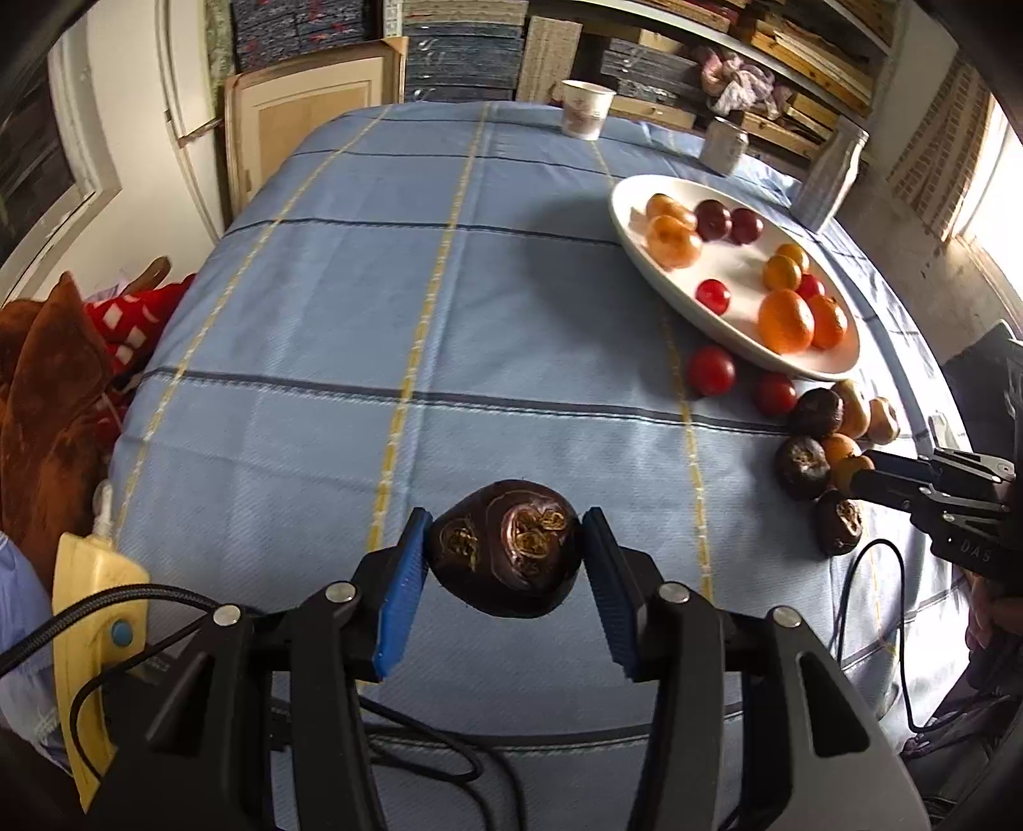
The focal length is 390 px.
Q1. Checking: how far is the dark wrinkled fruit located at (505,560) from the counter located at (383,320) in mm? Just the number.
A1. 176

Q2. Tell me the width of the dark wrinkled fruit located at (505,560) in the real world. (Unit: mm) Just the number.
A2. 44

Q3. From this vantage point, how far off is the dark wrinkled fruit located at (505,560) in mm? Just the number.
A3. 100

